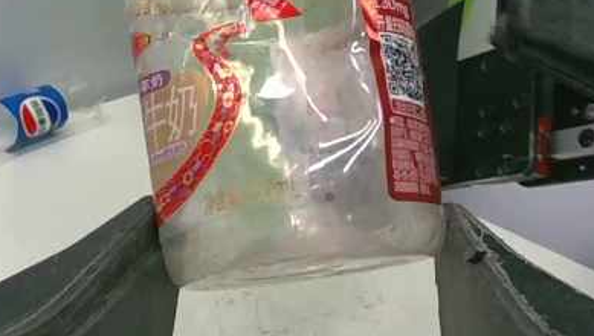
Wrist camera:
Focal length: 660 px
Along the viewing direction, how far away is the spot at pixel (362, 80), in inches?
4.6 inches, roughly.
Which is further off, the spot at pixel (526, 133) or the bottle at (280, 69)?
The farther one is the spot at pixel (526, 133).
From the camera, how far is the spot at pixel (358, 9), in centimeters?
About 11.9 centimeters from the camera.
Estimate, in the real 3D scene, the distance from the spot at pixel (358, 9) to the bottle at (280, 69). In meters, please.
Roughly 0.018 meters.
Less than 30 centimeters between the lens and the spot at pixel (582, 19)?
Yes.
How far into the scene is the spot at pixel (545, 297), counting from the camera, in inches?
Close to 3.5 inches.
